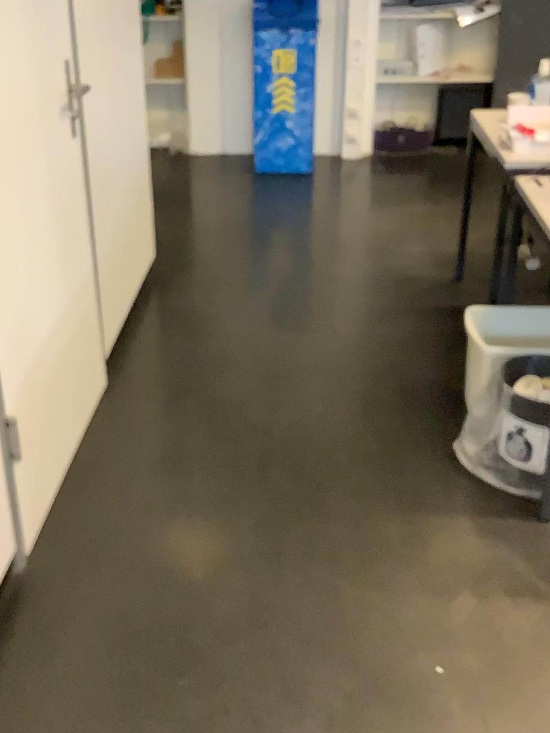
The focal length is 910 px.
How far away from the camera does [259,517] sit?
8.36ft

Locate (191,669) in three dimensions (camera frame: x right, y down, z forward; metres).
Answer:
(-0.19, 0.67, 2.05)

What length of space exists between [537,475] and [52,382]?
4.56 feet

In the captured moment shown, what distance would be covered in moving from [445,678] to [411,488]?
71 cm

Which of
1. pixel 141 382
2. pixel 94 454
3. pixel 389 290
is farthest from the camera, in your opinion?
pixel 389 290

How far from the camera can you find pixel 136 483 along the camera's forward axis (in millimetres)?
2689

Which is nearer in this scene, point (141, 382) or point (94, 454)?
point (94, 454)

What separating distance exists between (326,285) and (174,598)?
6.85 feet

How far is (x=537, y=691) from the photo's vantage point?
2010mm

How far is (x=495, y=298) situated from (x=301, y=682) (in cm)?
155

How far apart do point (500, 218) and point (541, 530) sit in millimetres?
1092

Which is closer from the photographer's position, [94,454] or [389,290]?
[94,454]

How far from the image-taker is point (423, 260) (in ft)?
14.3

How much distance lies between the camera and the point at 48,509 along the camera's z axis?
2559 mm

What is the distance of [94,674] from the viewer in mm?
2032

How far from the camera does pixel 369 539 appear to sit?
246 centimetres

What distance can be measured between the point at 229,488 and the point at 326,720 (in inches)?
34.2

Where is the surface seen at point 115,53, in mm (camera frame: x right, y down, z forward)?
(-602, -1184, 3373)

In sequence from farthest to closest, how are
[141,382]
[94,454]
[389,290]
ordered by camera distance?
[389,290]
[141,382]
[94,454]

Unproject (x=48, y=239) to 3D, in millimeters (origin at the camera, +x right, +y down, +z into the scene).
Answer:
(-635, -356, 2511)

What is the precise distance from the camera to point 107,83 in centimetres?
329

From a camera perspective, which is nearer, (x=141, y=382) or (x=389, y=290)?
(x=141, y=382)

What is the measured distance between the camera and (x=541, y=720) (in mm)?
1940
